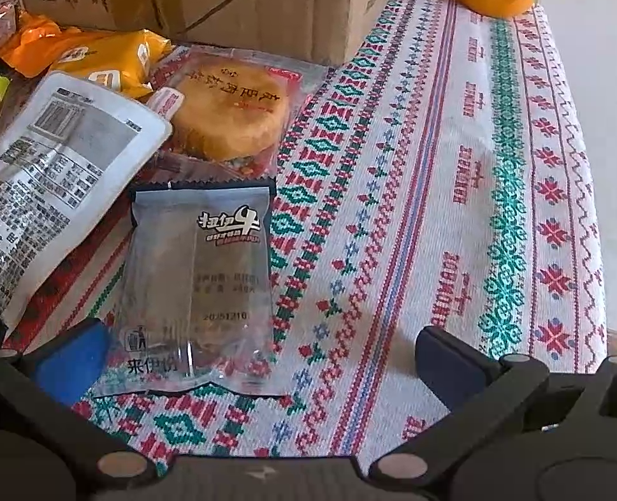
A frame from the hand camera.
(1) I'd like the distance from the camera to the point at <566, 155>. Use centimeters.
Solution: It's roughly 23.2 cm from the lens.
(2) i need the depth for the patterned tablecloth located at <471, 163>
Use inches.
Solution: It's 8.6 in away.
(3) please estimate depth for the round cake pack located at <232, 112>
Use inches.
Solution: Its depth is about 7.7 in.
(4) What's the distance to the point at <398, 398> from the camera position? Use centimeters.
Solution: About 14.5 cm from the camera.
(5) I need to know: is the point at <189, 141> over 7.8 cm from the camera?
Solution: Yes.
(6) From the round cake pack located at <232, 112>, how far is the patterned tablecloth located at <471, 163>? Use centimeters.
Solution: Roughly 11.5 cm in a straight line.
